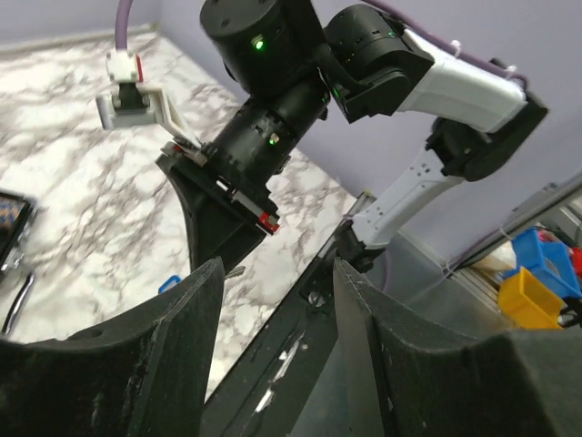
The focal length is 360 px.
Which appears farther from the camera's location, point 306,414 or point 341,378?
point 341,378

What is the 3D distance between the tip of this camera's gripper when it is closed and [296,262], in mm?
569

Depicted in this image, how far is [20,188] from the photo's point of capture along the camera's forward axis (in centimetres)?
54.9

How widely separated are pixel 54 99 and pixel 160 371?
0.78m

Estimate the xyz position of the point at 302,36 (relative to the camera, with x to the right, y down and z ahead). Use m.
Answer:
(0.006, -0.127, 0.241)

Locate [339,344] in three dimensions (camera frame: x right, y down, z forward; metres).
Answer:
(0.084, 0.221, 0.647)

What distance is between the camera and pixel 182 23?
956 mm

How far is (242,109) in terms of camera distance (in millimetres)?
291

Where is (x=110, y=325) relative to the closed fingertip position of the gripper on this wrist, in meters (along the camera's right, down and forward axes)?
(-0.035, 0.005, -0.069)

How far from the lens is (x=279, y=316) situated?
627 mm

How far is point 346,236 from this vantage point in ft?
2.12

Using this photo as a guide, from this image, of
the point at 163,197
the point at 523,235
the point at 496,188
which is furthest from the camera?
the point at 523,235

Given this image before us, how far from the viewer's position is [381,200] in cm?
58.3

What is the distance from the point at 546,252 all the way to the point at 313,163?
2.549 ft

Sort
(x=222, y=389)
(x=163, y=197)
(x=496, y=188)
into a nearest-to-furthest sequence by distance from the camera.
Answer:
(x=222, y=389), (x=163, y=197), (x=496, y=188)

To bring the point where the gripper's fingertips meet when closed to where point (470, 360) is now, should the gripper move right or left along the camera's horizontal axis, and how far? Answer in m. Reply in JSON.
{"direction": "right", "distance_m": 0.026}

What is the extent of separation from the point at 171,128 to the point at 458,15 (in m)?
0.65

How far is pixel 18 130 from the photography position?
1.978 feet

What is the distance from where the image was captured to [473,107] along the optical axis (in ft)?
1.18

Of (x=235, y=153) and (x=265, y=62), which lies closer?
(x=265, y=62)

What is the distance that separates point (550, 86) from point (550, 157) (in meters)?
0.14

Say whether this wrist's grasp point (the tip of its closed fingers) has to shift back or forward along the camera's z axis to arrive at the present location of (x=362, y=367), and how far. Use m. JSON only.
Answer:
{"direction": "back", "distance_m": 0.066}

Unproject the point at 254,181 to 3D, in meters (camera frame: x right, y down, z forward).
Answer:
(-0.032, -0.033, 0.287)

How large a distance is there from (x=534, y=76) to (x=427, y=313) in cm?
51.8

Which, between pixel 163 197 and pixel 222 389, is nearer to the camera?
pixel 222 389

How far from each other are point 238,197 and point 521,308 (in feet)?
3.01

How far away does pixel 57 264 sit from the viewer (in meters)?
0.51
